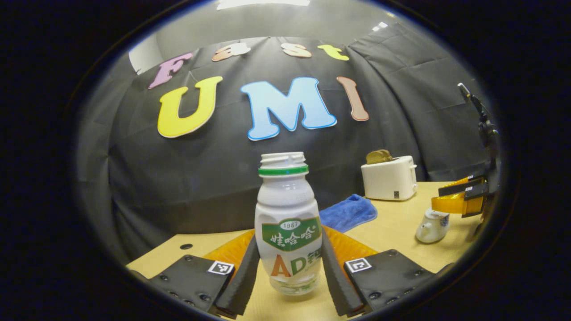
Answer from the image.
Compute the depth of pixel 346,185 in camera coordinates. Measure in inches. 22.9 inches.
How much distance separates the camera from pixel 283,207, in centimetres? 9.4 centimetres.
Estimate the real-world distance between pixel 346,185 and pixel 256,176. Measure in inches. 15.2 inches.
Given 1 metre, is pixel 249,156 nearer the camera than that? Yes.
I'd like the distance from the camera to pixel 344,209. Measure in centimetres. 43.8 centimetres.
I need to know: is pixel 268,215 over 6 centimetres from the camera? Yes.
